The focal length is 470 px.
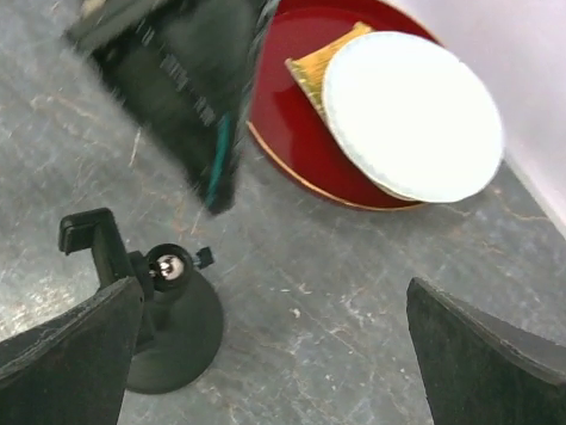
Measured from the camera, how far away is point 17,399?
78 millimetres

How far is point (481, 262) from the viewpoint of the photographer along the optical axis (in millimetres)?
520

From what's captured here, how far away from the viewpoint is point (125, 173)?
441 mm

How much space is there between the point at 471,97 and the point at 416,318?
1.484ft

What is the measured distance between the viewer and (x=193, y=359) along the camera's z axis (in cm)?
38.0

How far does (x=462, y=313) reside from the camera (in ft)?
0.364

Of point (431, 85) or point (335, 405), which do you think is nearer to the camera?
point (335, 405)

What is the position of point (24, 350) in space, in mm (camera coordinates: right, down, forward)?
(-51, 27, 90)

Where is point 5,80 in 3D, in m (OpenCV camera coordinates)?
(-0.265, -0.125, 0.443)

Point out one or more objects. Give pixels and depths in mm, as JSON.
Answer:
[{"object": "red plate", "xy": [300, 106], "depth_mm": 527}, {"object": "white plate", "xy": [414, 118], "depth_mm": 521}, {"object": "stand", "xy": [184, 331], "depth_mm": 386}]

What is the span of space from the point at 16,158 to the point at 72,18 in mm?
173

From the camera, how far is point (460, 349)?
107mm

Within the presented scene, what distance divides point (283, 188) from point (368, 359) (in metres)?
0.189

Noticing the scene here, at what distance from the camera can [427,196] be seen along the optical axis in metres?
0.454

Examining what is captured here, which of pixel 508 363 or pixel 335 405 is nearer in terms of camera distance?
pixel 508 363

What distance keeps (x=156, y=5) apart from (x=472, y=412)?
0.148 meters

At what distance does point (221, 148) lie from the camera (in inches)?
7.28

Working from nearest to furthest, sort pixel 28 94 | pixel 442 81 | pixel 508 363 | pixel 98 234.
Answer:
pixel 508 363, pixel 98 234, pixel 28 94, pixel 442 81
